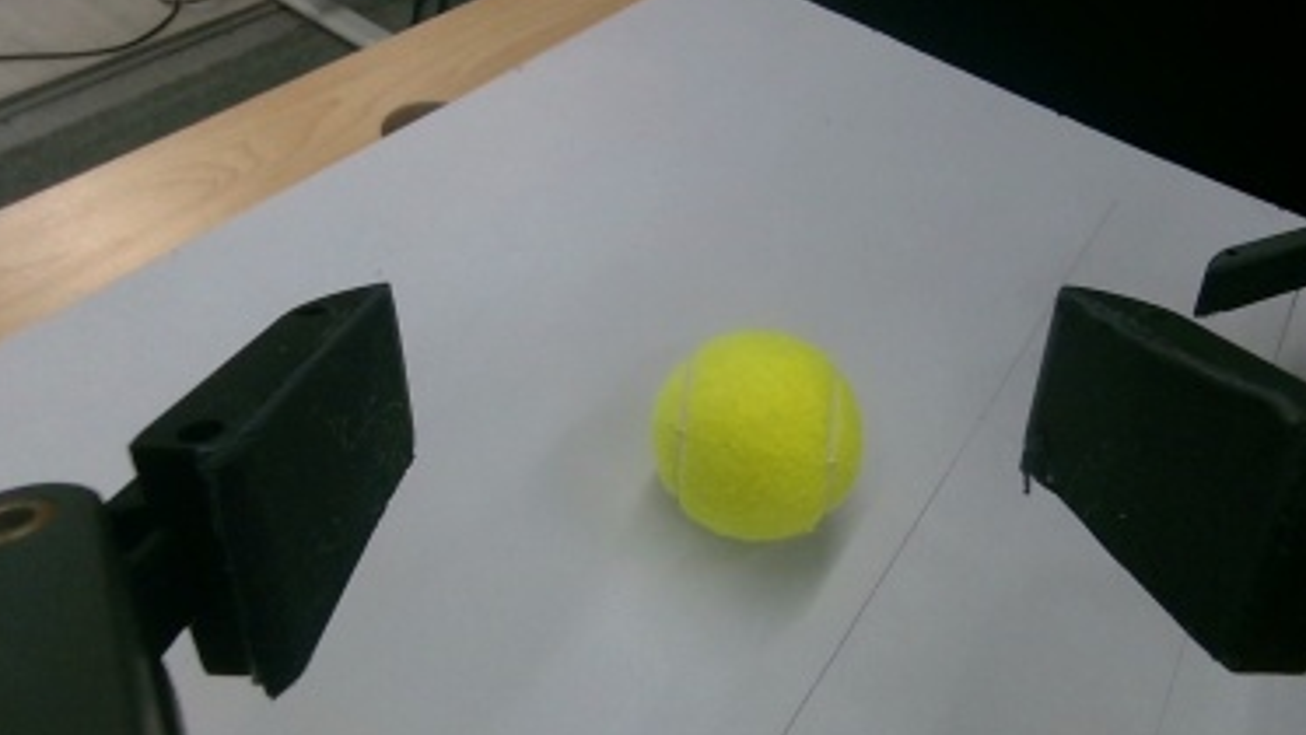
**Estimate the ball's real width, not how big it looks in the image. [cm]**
I'd estimate 6.4 centimetres.

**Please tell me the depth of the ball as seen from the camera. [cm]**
21.3 centimetres from the camera.

